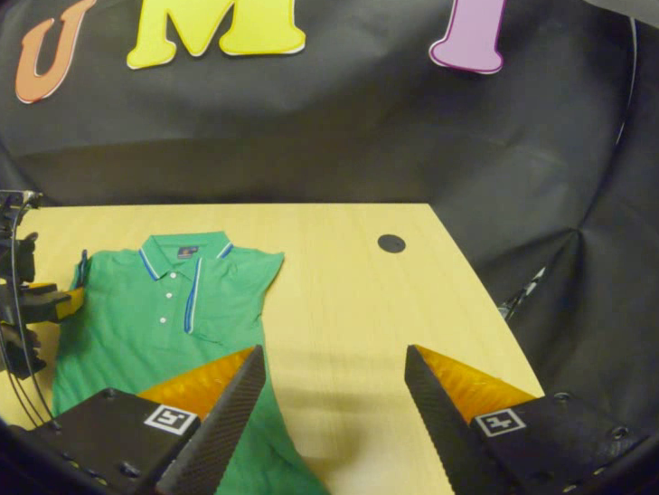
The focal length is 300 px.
Which has the lower depth value, point (449, 406) or point (430, 80)? Reply in plain English.
=> Point (449, 406) sits closer.
distance camera point (456, 415)
(in metres) Reply in plain English.
=> Depth: 0.080 m.
Could you work out the distance between point (273, 290) and point (198, 418)? (in metres) Reply in plain English.
=> Straight line: 0.373 m.
Point (504, 259) is how far from point (449, 406)? (in metres) Reply in plain English.
=> My estimate is 0.743 m.
Tell me the distance between the camera and point (305, 262). (in metres) Reply in plain English.
=> Looks like 0.500 m.
Checking: how far is point (456, 415) from point (305, 262)? (in metres) Reply in plain English.
=> The distance is about 0.431 m.
